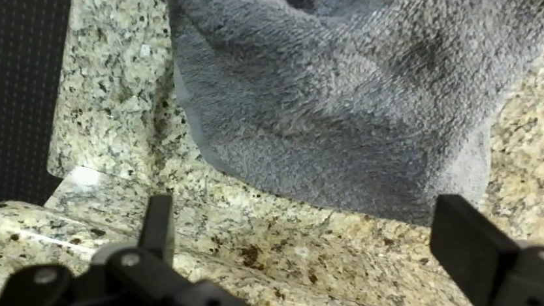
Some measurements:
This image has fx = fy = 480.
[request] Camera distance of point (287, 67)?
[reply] 257 mm
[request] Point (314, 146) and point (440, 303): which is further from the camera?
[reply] point (440, 303)
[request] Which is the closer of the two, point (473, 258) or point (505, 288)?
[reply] point (505, 288)
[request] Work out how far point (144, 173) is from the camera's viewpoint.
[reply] 427 mm
